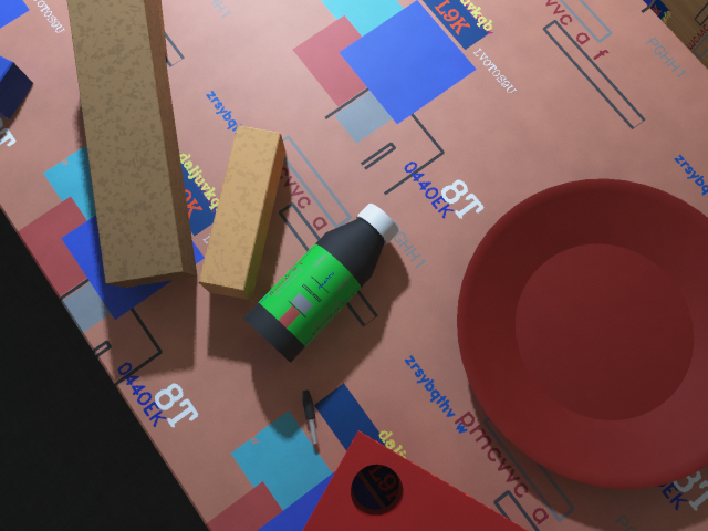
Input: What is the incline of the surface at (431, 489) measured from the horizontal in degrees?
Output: 0
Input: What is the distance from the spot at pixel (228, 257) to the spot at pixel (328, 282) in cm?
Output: 7.3
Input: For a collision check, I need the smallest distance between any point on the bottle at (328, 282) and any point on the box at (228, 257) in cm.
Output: 1.0
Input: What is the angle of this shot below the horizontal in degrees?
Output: 77
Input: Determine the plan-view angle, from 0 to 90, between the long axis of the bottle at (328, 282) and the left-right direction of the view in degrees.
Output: 47
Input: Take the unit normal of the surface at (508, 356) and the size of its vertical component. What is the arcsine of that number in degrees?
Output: 68
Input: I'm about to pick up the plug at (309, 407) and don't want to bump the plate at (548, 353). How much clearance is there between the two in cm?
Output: 11.0
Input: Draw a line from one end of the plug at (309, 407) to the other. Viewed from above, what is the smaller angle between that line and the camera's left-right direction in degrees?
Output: 78
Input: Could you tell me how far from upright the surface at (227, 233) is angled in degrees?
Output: 90
